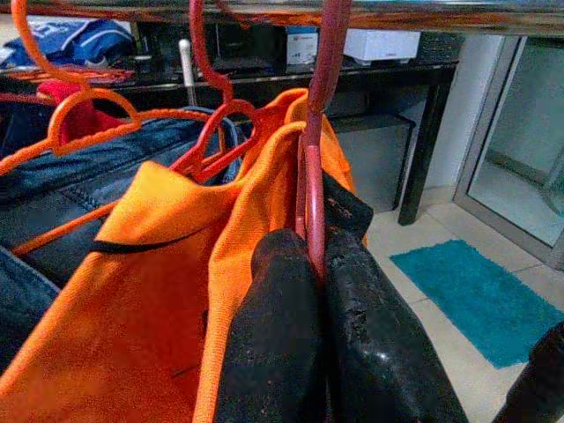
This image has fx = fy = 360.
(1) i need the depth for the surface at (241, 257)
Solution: I'd estimate 4.8 in.
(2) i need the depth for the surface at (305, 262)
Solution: I'd estimate 3.0 in.
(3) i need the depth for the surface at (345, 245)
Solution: I'd estimate 3.1 in.
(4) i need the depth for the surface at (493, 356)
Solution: I'd estimate 37.2 in.
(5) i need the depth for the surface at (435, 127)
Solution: I'd estimate 45.5 in.
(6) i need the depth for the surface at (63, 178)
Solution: I'd estimate 10.1 in.
